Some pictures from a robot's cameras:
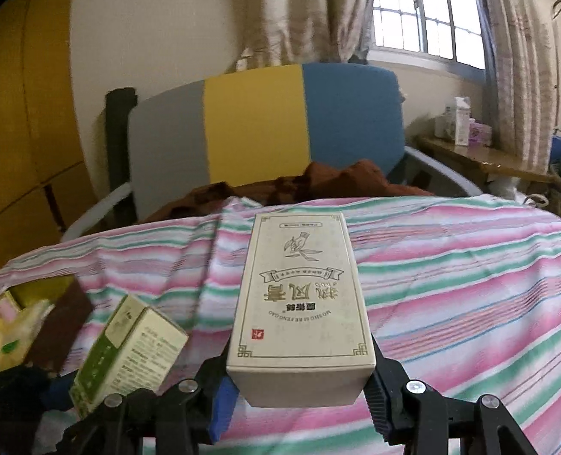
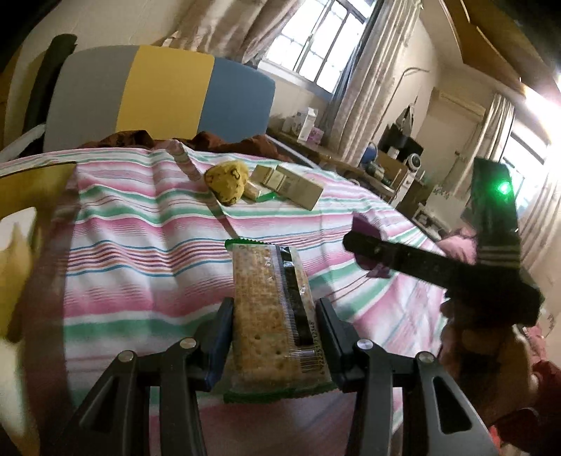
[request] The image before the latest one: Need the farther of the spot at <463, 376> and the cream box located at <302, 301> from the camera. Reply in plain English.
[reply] Depth comparison of the spot at <463, 376> and the cream box located at <302, 301>: the farther is the spot at <463, 376>.
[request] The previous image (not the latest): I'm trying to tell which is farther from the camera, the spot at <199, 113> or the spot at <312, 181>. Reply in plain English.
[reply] From the camera's viewpoint, the farther of the spot at <199, 113> and the spot at <312, 181> is the spot at <199, 113>.
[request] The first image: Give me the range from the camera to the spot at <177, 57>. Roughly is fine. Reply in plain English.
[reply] The distance from the camera to the spot at <177, 57> is 1.00 m.
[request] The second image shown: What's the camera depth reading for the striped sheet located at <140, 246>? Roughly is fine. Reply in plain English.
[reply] The distance between the lens and the striped sheet located at <140, 246> is 0.16 m.
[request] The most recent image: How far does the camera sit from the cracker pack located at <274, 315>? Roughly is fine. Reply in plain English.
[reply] The cracker pack located at <274, 315> sits 0.10 m from the camera.
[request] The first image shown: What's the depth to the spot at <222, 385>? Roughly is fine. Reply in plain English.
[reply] The estimated depth of the spot at <222, 385> from the camera is 0.07 m.
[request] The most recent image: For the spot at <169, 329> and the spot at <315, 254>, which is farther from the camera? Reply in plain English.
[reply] Of the spot at <169, 329> and the spot at <315, 254>, the one with the larger depth is the spot at <315, 254>.
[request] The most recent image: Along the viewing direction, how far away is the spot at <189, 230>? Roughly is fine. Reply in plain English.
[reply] The scene depth at the spot at <189, 230> is 0.20 m.
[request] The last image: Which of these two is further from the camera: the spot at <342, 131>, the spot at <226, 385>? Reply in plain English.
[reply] Depth comparison of the spot at <342, 131> and the spot at <226, 385>: the farther is the spot at <342, 131>.
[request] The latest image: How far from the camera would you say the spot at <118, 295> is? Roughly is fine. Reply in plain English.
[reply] The spot at <118, 295> has a depth from the camera of 0.12 m.
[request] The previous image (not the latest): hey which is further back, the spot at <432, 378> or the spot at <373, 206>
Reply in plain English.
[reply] Between the spot at <432, 378> and the spot at <373, 206>, the more distant from the lens is the spot at <373, 206>.
